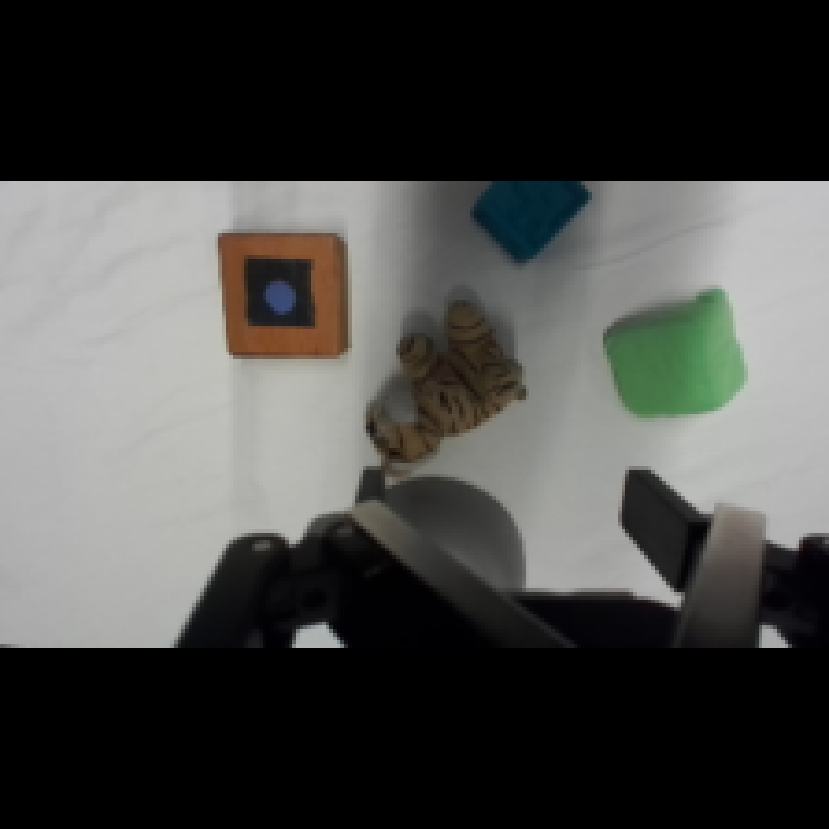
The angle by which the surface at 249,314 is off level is 3 degrees.
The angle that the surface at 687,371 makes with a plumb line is 64 degrees.
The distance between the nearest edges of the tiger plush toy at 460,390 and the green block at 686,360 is 7.1cm.
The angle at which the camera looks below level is 76 degrees.
